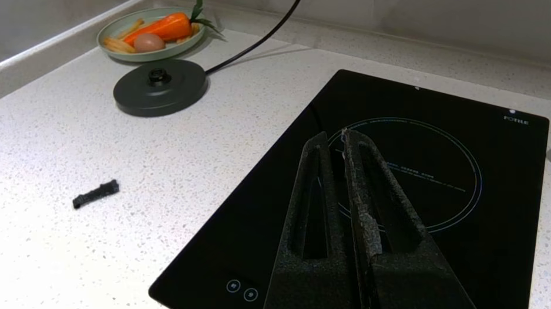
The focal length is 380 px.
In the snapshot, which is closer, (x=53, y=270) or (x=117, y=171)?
(x=53, y=270)

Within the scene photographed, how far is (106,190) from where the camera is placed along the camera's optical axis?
457mm

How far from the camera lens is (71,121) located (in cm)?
56.7

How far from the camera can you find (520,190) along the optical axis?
38.4cm

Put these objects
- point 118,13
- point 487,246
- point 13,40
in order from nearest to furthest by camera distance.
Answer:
point 487,246, point 13,40, point 118,13

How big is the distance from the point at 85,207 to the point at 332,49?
0.43 m

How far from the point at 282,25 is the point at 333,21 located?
0.10 meters

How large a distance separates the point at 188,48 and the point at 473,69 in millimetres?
462

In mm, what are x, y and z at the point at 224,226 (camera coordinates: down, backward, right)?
(73, -399, -51)

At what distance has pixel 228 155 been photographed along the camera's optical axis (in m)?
0.48

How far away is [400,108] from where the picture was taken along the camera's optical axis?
0.50 meters

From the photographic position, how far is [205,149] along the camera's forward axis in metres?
0.49

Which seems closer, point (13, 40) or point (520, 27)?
point (520, 27)

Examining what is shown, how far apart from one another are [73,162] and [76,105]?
0.13 m

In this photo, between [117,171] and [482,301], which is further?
[117,171]

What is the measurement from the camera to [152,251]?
39.0 cm

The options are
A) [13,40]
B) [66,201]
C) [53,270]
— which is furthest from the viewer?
[13,40]

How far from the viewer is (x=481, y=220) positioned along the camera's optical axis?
1.194ft

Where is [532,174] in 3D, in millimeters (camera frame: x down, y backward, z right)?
(22, -398, 287)

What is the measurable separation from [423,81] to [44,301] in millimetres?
523

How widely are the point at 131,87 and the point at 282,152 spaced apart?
0.892ft

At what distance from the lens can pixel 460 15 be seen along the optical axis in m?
0.51

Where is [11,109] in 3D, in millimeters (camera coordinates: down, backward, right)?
(-67, -605, -389)
